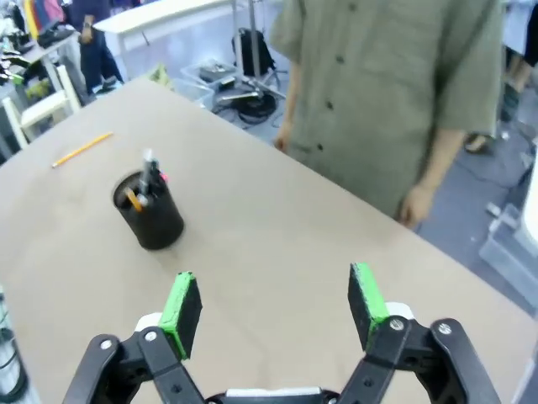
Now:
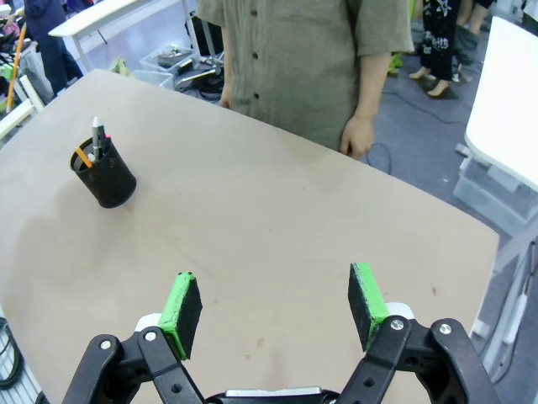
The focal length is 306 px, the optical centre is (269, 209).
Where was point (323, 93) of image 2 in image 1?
[392, 157]
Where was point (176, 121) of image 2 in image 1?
[235, 163]
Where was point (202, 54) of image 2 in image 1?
[245, 73]
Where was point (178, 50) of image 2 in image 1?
[221, 66]
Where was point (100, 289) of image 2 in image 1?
hidden
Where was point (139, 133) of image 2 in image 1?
[192, 168]
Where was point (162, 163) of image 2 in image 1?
[218, 212]
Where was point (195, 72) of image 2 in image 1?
[236, 92]
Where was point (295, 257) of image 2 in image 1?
[360, 348]
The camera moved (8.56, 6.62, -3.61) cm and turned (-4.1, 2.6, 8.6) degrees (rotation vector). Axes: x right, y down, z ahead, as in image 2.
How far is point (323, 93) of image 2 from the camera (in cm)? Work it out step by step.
Same point in image 1: (392, 157)
Lens distortion: too large to triangulate
Depth by eye ≈ 60.4 cm
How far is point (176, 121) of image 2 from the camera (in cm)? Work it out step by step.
Same point in image 1: (235, 163)
Lens distortion: too large to triangulate
Depth by eye ≈ 58.7 cm
